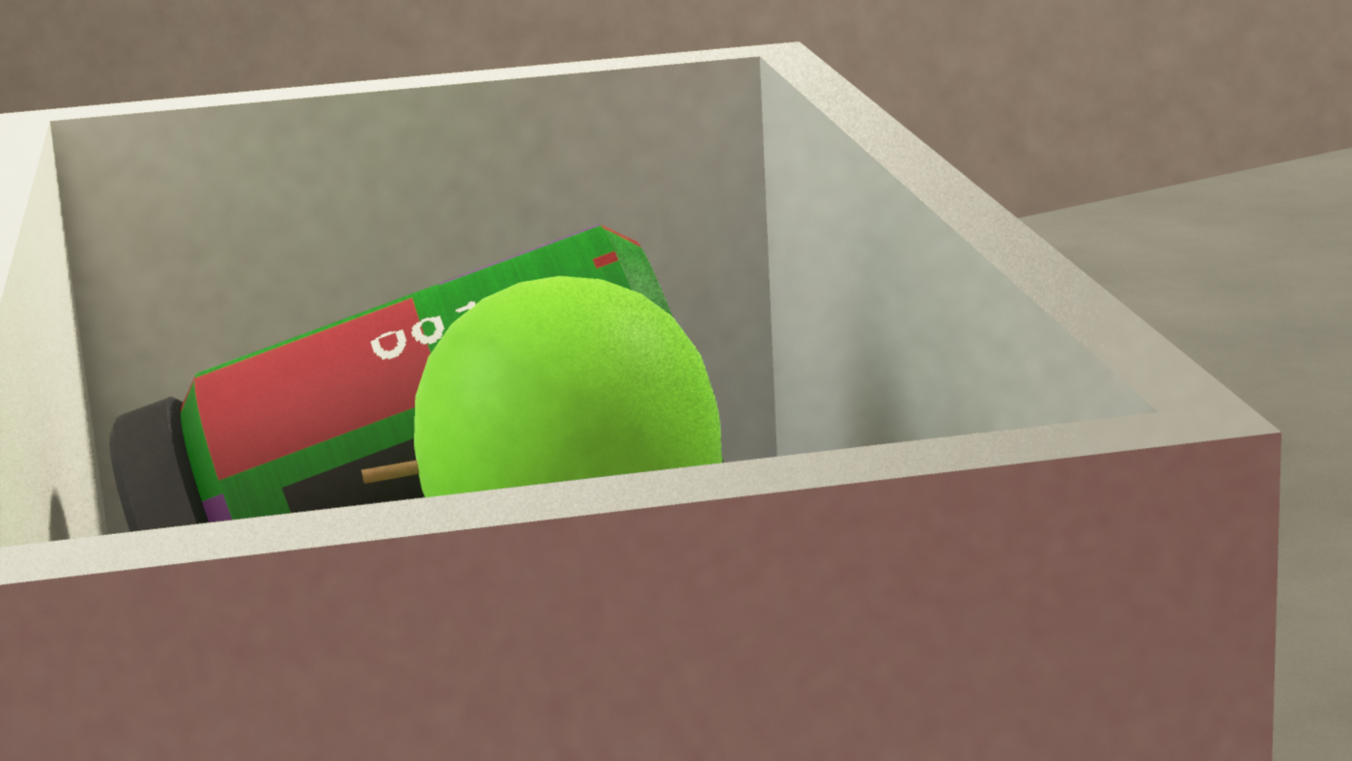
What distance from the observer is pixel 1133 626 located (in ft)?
1.154

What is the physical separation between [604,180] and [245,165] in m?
0.089

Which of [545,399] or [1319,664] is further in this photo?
[1319,664]

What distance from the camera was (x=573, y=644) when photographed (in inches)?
13.25

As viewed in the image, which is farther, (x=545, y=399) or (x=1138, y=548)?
(x=545, y=399)

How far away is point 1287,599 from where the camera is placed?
576 millimetres

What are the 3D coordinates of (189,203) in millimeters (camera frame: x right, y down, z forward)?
(-119, -43, 597)

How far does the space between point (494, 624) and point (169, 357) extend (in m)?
0.296

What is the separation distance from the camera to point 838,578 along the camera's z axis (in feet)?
1.118

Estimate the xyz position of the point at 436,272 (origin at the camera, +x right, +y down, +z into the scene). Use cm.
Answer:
(-6.0, -2.7, 61.4)

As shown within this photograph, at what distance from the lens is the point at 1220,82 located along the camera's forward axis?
368.2cm

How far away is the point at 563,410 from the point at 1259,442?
4.93 inches

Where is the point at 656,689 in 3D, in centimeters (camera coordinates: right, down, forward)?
(-0.3, 4.3, 34.1)

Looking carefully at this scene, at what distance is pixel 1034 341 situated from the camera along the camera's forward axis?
0.412 meters

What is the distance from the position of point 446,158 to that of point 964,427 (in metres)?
0.193

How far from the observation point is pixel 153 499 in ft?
1.566

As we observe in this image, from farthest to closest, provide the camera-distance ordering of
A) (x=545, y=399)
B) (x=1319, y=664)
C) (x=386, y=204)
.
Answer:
(x=386, y=204) > (x=1319, y=664) > (x=545, y=399)

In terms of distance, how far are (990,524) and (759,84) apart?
288mm

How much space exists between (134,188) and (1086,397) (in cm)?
28.9

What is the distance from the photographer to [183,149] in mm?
593

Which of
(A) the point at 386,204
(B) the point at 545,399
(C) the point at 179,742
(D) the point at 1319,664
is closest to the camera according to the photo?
(C) the point at 179,742

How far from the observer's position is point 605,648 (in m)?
0.338
